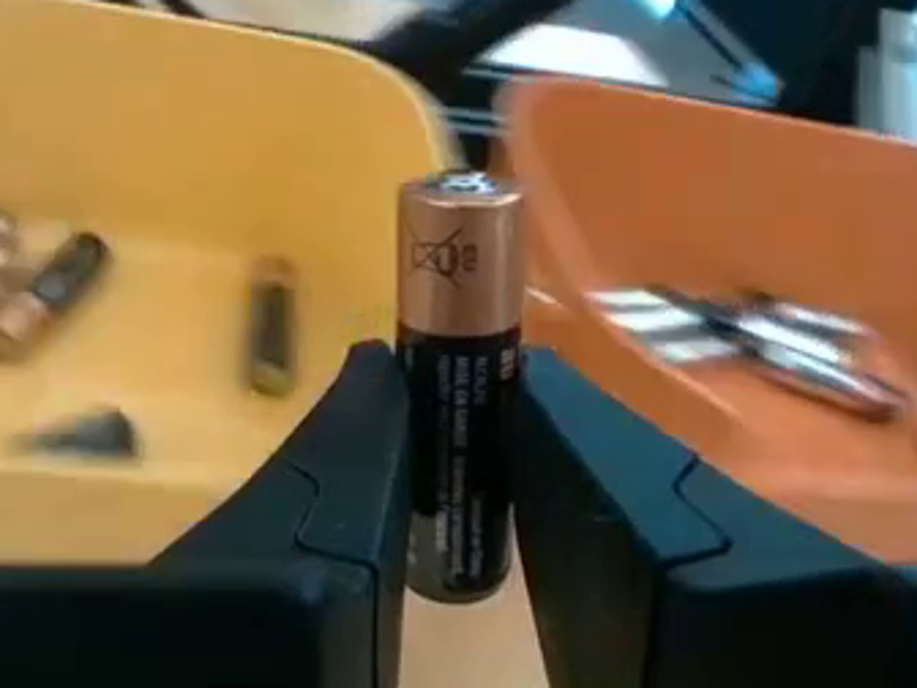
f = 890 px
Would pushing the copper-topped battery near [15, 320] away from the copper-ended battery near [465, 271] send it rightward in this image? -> no
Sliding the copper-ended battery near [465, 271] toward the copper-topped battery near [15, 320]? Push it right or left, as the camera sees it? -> left
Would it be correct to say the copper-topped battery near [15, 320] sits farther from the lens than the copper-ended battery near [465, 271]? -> yes
